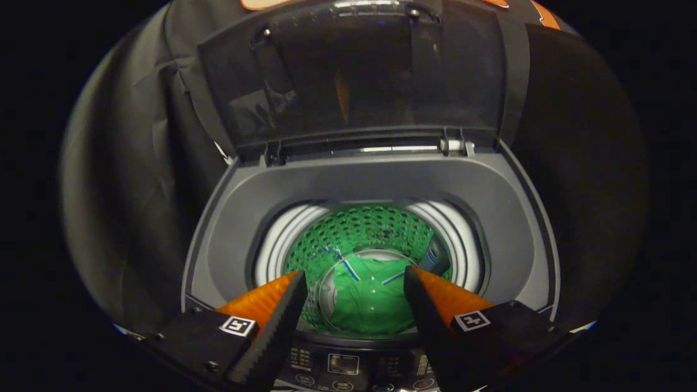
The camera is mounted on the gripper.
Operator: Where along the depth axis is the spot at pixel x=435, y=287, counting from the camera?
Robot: 4.3 inches
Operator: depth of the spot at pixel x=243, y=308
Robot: 3.4 inches
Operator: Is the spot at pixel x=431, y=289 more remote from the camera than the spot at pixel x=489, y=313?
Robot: yes
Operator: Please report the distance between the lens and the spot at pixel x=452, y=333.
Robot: 2.4 inches
